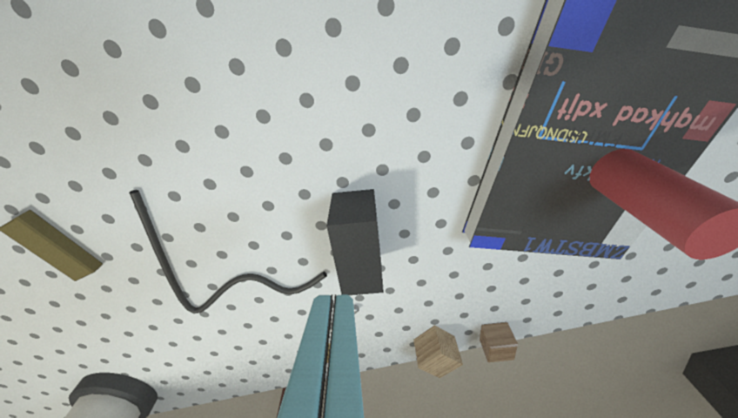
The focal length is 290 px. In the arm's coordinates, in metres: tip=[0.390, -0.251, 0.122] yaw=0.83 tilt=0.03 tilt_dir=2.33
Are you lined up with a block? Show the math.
Block: pixel (355, 242)
Going straight down, the gripper lands at: (346, 168)
Gap right in the picture ≈ 0.007 m
Gap up in the picture ≈ -0.034 m
Picture right, in the arm's axes = (cos(yaw), sin(yaw)) = (cos(0.83), sin(0.83)) = (0.675, 0.738)
Picture up, in the arm's axes = (-sin(yaw), cos(yaw)) = (-0.738, 0.675)
Move = gap right × picture right + gap up × picture up = 0.007 × (0.675, 0.738) + (-0.034) × (-0.738, 0.675) = (0.030, -0.018) m
New position = tip + move = (0.390, -0.251) + (0.030, -0.018) = (0.420, -0.269) m
Length of the move = √(0.030² + (-0.018)²) = 0.035 m
Lined up (within 0.02 m)? 0.035 ≥ 0.02, so no
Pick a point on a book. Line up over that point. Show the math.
Book: pixel (598, 109)
Going straight down, the gripper lands at: (346, 168)
Gap right in the picture ≈ 0.151 m
Gap up in the picture ≈ 0.050 m
Picture right, in the arm's axes = (cos(yaw), sin(yaw)) = (cos(0.83), sin(0.83)) = (0.675, 0.738)
Picture up, in the arm's axes = (-sin(yaw), cos(yaw)) = (-0.738, 0.675)
Move = gap right × picture right + gap up × picture up = 0.151 × (0.675, 0.738) + 0.050 × (-0.738, 0.675) = (0.065, 0.145) m
New position = tip + move = (0.390, -0.251) + (0.065, 0.145) = (0.455, -0.106) m
Length of the move = √(0.065² + 0.145²) = 0.159 m
Lined up already (within 0.02 m)? 0.159 ≥ 0.02, so no
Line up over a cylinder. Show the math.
Cylinder: pixel (669, 203)
Going straight down, the gripper lands at: (346, 168)
Gap right in the picture ≈ 0.166 m
Gap up in the picture ≈ 0.017 m (measured in the arm's xy plane; from this camera angle, the point appears below the landing spot)
Picture right, in the arm's axes = (cos(yaw), sin(yaw)) = (cos(0.83), sin(0.83)) = (0.675, 0.738)
Picture up, in the arm's axes = (-sin(yaw), cos(yaw)) = (-0.738, 0.675)
Move = gap right × picture right + gap up × picture up = 0.166 × (0.675, 0.738) + 0.017 × (-0.738, 0.675) = (0.100, 0.134) m
New position = tip + move = (0.390, -0.251) + (0.100, 0.134) = (0.490, -0.117) m
Length of the move = √(0.100² + 0.134²) = 0.167 m
Lined up already (within 0.02 m)? 0.167 ≥ 0.02, so no
